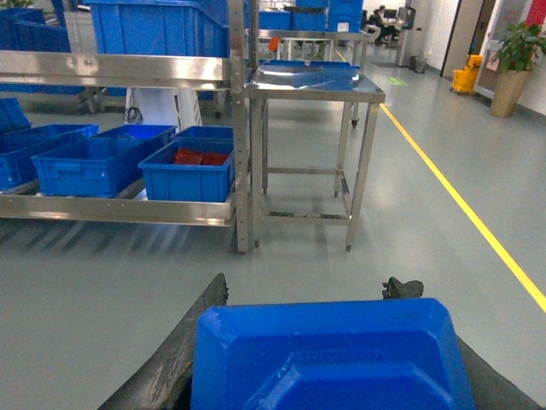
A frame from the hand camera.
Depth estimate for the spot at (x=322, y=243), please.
Approx. 183.7 cm.
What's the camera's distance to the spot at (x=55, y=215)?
Approx. 143.5 cm.
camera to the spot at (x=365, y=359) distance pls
Approx. 6.2 cm.
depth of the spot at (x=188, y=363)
Approx. 6.6 cm.
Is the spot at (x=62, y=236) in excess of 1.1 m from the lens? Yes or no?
Yes.
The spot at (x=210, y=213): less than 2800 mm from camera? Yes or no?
Yes.
